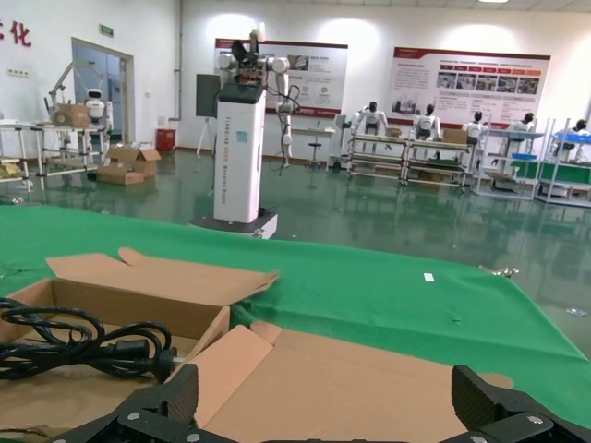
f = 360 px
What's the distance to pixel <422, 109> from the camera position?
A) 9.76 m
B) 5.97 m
B
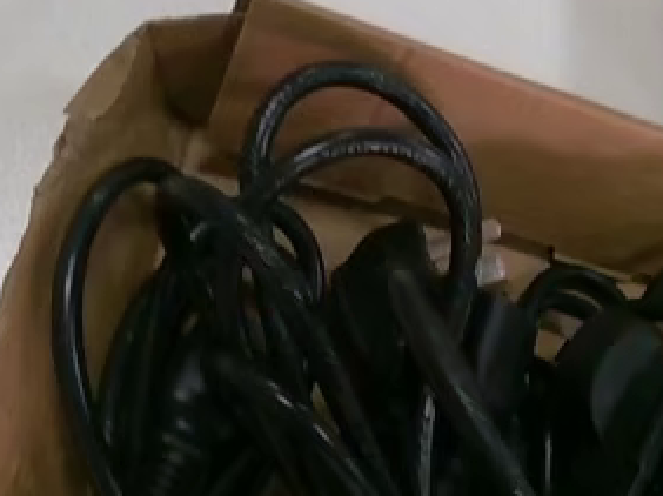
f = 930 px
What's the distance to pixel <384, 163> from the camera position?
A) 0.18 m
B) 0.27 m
B
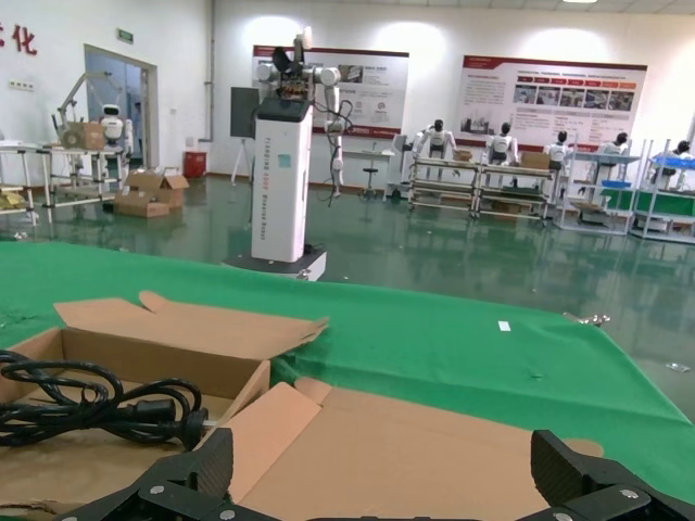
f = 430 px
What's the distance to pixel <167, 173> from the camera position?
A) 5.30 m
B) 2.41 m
A
